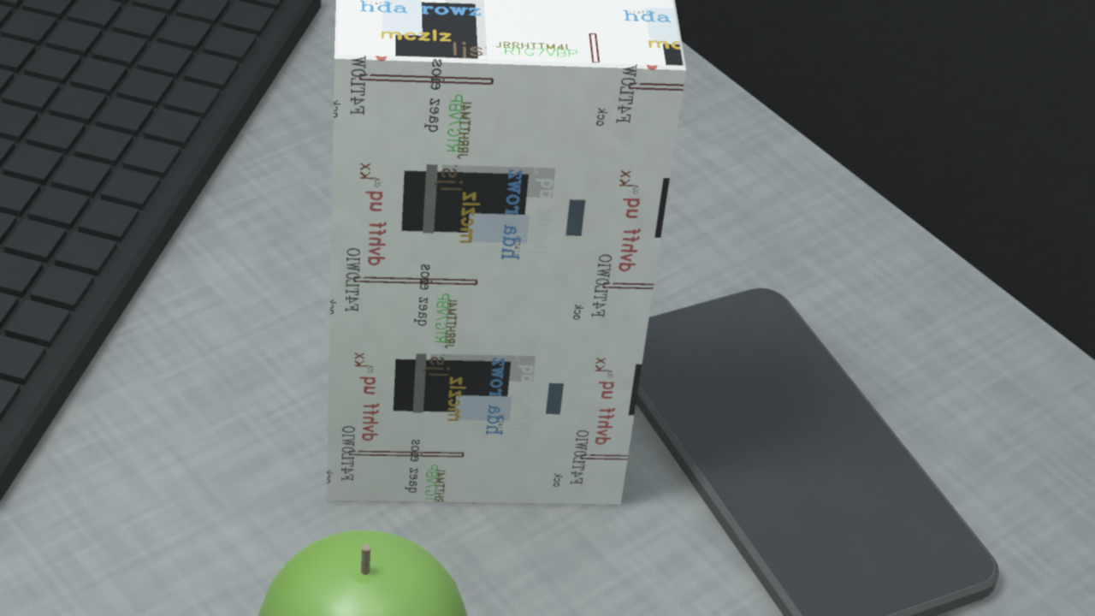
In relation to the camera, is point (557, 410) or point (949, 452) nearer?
point (557, 410)

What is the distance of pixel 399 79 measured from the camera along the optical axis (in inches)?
23.65

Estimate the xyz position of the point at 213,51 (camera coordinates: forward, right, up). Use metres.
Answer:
(0.859, -0.130, 0.100)

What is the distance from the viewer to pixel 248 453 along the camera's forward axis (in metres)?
0.73

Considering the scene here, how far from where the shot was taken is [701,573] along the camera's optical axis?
70.4 centimetres

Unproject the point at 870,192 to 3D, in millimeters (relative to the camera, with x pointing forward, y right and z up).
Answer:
(854, 125, 45)

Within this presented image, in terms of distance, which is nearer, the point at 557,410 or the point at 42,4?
the point at 557,410

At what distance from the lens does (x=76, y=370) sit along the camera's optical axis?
0.74 meters

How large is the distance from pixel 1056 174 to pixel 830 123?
0.18 m

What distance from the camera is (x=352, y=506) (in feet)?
2.34

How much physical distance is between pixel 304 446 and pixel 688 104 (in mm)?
243

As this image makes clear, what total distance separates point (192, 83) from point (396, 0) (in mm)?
245

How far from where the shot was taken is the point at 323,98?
87.0 centimetres

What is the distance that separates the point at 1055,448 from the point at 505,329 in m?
0.21

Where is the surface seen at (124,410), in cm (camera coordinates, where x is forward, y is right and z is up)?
(73.6, -14.1, -3.4)

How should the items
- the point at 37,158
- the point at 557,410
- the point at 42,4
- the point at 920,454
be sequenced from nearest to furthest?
the point at 557,410
the point at 920,454
the point at 37,158
the point at 42,4

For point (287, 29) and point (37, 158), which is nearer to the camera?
point (37, 158)

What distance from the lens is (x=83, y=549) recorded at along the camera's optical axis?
2.266ft

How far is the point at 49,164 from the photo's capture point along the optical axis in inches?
31.52

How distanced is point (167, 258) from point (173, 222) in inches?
0.54

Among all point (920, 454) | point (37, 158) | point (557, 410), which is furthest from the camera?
point (37, 158)

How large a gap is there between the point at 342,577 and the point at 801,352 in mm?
220

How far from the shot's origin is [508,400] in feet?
2.25
